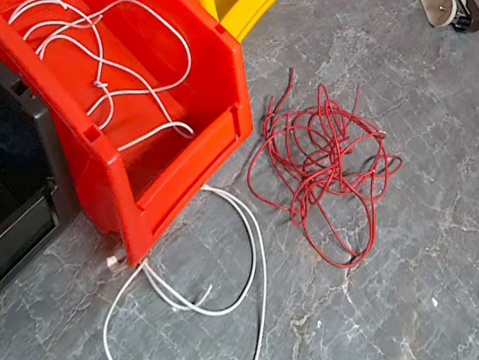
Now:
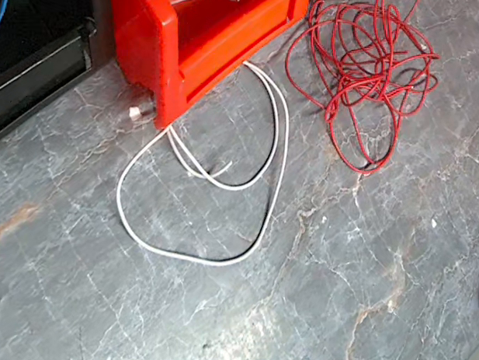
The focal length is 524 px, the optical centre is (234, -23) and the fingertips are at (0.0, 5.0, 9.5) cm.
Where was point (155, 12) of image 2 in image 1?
[100, 155]
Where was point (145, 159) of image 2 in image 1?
[128, 304]
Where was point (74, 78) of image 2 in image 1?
[43, 237]
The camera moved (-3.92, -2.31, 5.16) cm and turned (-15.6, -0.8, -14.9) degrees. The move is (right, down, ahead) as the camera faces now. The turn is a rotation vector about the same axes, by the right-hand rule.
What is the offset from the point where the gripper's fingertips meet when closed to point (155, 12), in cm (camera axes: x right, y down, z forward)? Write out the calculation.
Match in image 1: (100, 155)
Lens distortion: small
With the camera's turn undone = (100, 155) rotated by (15.6, 0.8, 14.9) degrees = (92, -30)
Shift in x = 92 - 155 = -63 px
Pixels from centre = 92 - 234 = -142 px
Depth = (focal length × move right - pixels from centre × move ahead) / shift = (524 × (-3.92) - (-142) × 5.16) / (-63) = (-2054.08 - (-732.72)) / (-63) = -1321.36 / (-63) = 21.0 cm
Right of the camera = (x - centre x) × depth / focal length = (155 - 234) × 21.0 / 524 = -3.2 cm
Down from the camera = (y - centre y) × depth / focal length = (12 - (-23)) × 21.0 / 524 = 1.4 cm
From the fingertips = (right, down, depth) - fingertips = (-3.2, 1.4, 21.0) - (0.0, 5.0, 9.5) = (-3.2, -3.6, 11.5) cm
Between the fingers? no
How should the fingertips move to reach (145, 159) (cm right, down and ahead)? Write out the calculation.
Match in image 1: (128, 304)
Lens distortion: small, but non-square pixels can throw off triangulation
Depth by eye ≈ 27.7 cm
Right of the camera ≈ -4.7 cm
Down from the camera ≈ 9.0 cm
From the fingertips = (right, down, depth) - fingertips = (-4.7, 9.0, 27.7) - (0.0, 5.0, 9.5) = (-4.7, 4.0, 18.2) cm
Between the fingers? no
